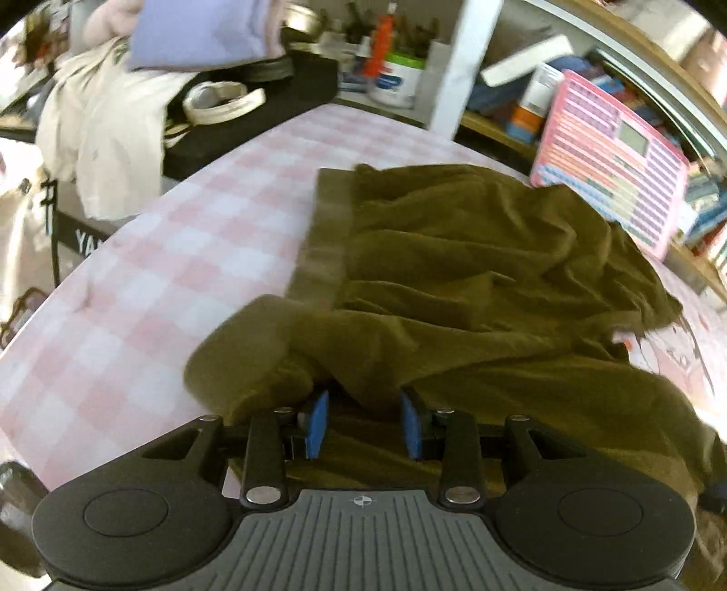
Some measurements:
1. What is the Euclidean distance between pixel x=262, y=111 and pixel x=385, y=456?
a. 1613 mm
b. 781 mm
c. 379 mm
c
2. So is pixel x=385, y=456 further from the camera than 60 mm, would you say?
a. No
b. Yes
b
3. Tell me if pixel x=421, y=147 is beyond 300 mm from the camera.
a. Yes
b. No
a
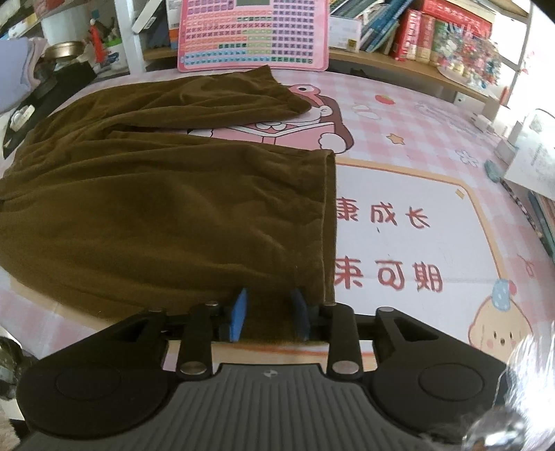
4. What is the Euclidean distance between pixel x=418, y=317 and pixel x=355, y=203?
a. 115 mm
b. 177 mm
a
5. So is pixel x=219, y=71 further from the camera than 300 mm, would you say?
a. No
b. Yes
b
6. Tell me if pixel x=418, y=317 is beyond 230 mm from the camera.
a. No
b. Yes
a
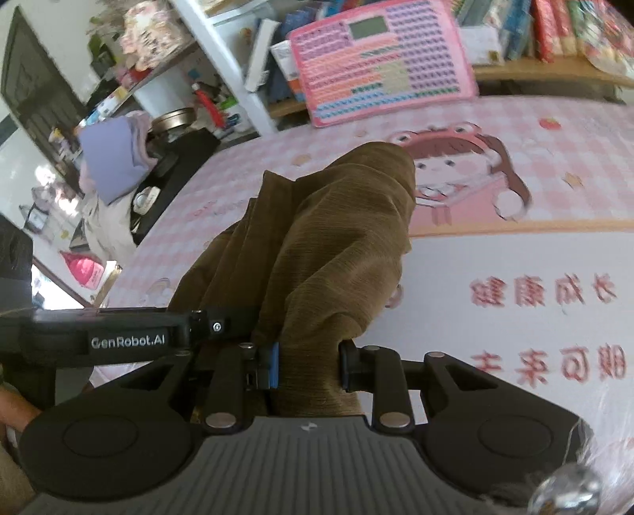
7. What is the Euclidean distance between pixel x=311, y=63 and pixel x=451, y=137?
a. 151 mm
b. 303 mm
b
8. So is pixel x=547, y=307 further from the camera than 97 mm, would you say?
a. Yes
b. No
a
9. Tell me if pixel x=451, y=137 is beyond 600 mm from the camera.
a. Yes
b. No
b
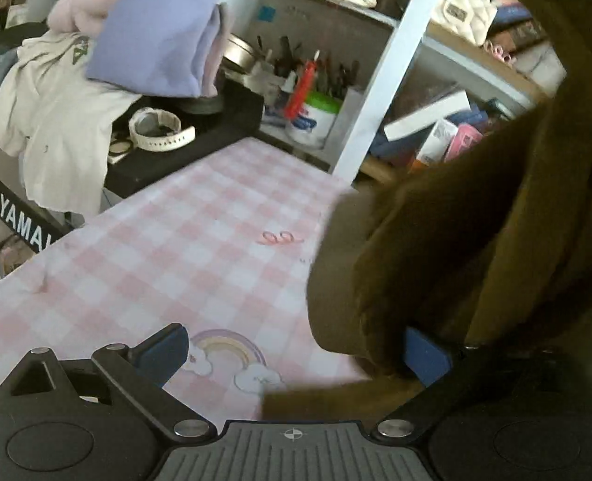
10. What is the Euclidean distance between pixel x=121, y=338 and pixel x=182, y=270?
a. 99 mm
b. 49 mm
a
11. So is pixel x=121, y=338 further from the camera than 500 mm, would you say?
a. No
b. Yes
a
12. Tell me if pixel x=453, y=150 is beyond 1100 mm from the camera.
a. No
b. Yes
a
